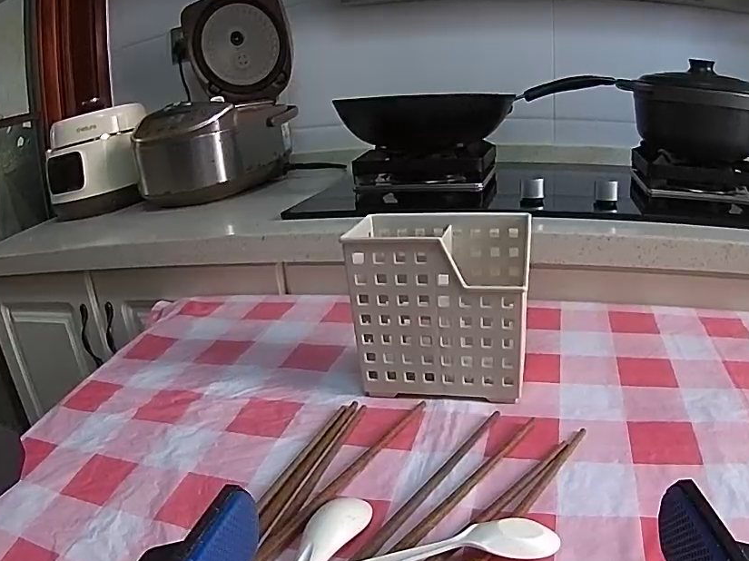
Does the cream perforated utensil basket measure less than 3.1 in from side to side? Reply YES or NO.

NO

For this photo, is the black pot at x=700, y=115 or the small white spoon at x=337, y=521 closer to the camera?

small white spoon

The cream perforated utensil basket at x=438, y=283 to the black pot at x=700, y=115, how far? Measure in inches. Leave out the unit.

22.1

depth of the cream perforated utensil basket
Measure in inches. Leave out the unit.

17.4

